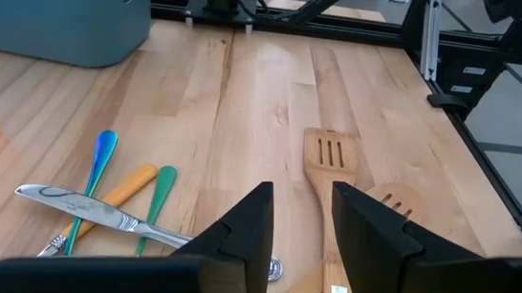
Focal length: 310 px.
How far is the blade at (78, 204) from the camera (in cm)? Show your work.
Real size ≈ 10.6 cm
Edges: (21, 186), (137, 224)
Size in the image = sqrt((137 - 21)^2 + (224 - 186)^2) = 122 px
Depth = focal length * real size / size in the image = 310 * 10.6 / 122 = 26.9 cm
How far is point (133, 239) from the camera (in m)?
0.258
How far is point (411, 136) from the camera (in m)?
0.412
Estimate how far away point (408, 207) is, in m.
0.322
